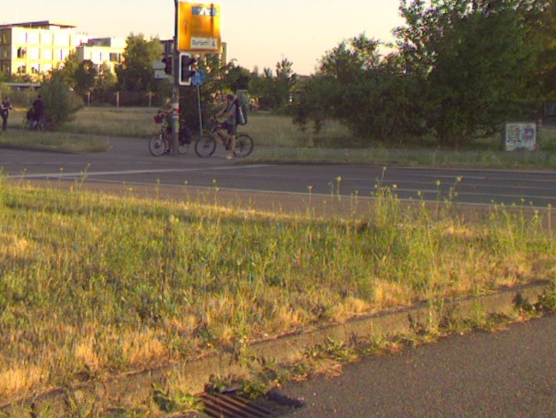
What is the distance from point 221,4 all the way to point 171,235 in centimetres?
1991

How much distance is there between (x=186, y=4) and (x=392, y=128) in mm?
11597

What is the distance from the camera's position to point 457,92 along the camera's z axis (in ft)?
106

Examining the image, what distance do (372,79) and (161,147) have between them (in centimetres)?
791

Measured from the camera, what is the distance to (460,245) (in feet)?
27.6

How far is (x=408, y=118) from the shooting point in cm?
3412

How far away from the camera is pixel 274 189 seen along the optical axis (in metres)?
15.6

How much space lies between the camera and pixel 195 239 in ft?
25.7

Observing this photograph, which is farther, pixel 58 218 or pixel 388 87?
pixel 388 87

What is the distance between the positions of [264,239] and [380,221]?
179 centimetres

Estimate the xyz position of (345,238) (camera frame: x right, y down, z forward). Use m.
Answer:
(0.58, 0.25, 8.27)

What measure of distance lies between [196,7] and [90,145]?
227 inches

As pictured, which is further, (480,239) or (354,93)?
(354,93)

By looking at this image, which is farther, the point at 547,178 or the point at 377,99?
the point at 377,99

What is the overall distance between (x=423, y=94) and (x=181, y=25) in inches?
424

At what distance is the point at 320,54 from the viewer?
3282cm

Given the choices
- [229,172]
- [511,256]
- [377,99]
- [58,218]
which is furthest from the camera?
[377,99]

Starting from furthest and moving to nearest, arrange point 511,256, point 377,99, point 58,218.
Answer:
point 377,99 → point 58,218 → point 511,256

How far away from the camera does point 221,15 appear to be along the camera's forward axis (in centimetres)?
2689

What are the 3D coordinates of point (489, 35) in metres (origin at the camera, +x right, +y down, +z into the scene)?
(7.24, -5.96, 32.19)

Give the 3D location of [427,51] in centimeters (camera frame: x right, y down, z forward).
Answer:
(529, -558, 3297)

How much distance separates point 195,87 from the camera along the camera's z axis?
111 feet

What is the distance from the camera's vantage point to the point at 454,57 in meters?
32.8
